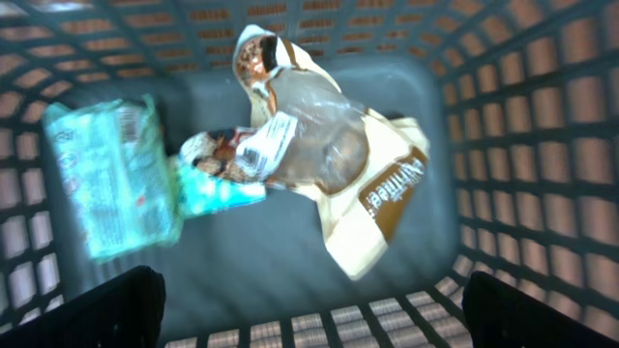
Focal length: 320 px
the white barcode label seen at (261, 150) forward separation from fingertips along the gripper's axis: 135mm.
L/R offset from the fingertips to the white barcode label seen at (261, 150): 34mm left.
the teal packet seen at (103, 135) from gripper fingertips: 214mm.
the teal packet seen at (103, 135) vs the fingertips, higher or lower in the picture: Higher.
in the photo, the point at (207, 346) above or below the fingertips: Below.
